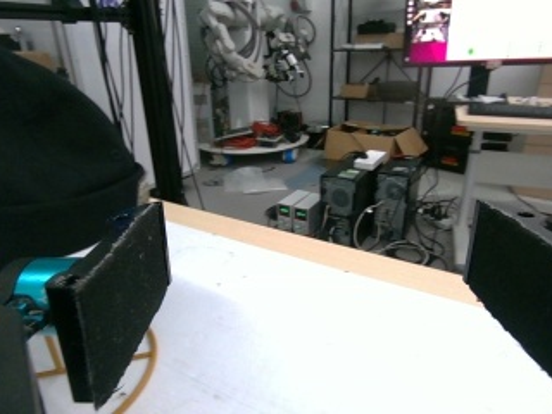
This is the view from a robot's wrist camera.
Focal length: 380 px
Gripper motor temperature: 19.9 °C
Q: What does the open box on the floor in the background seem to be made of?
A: It seems to be made of brown cardboard.
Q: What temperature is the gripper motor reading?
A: The gripper motor reads 19.9 °C.
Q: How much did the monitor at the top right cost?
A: Can't tell from the photo.
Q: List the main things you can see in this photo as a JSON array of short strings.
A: ["black gripper jaws", "black knitted hat", "white tabletop with wooden edge", "white robot arm", "cardboard box", "computer towers", "cables", "monitor", "metal shelves", "desk"]
Q: Find how much deeper the surface at (437,37) is than the surface at (52,349) in this image. I need it in inches.
A: 45.0
Q: How much distance separates the camera from the surface at (311,266)? I need it in inches.
A: 18.1
Q: Checking: how far is the surface at (157,147) from my camera right now? I need it in inches.
A: 57.1
Q: What's the camera depth reading for the beanie at pixel (7,156)? I need it in inches.
A: 8.0
